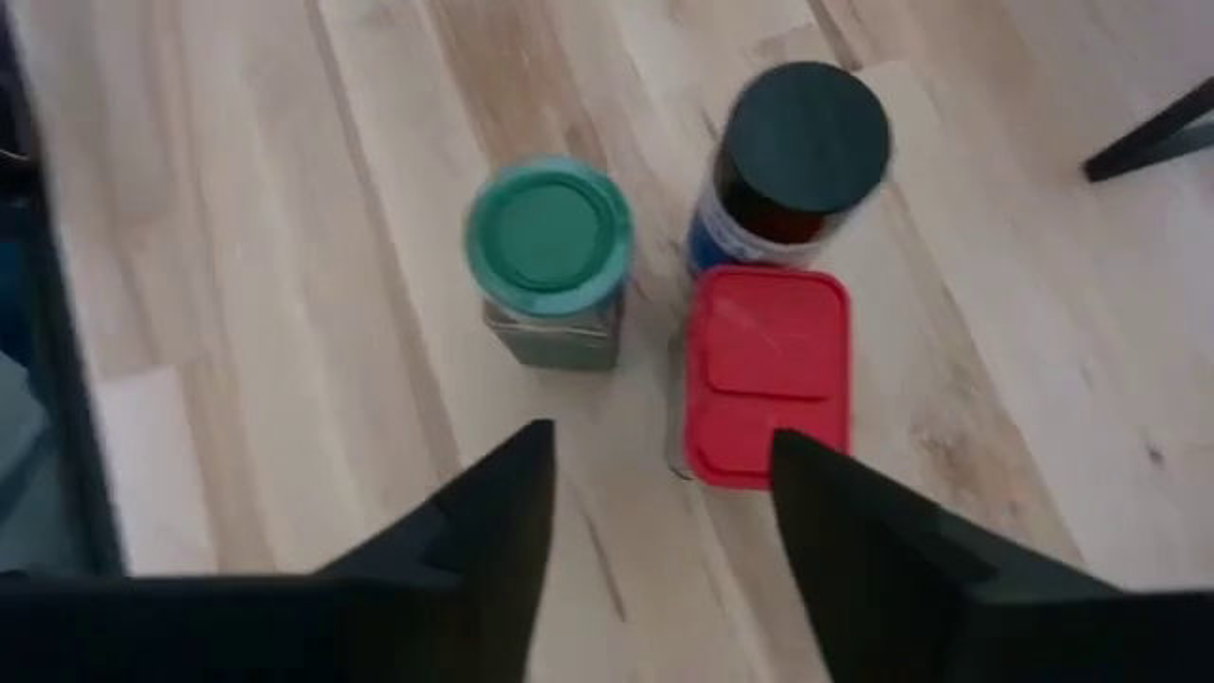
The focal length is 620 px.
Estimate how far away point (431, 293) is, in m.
0.269
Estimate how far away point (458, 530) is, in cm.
6.7
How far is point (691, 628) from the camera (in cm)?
24.3
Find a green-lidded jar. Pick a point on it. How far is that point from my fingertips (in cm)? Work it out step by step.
Where the fingertips would meet: at (668, 449), depth ≈ 10.9 cm
Green-lidded jar: at (551, 217), depth ≈ 16.2 cm
Forward = object depth - fingertip depth = 16.2 - 10.9 = 5.3 cm
Right of the fingertips ≈ -2.6 cm
Down from the fingertips ≈ -5.2 cm
Distance = √(forward² + right² + down²) = √(5.3² + (-2.6)² + (-5.2)²) = 7.9 cm
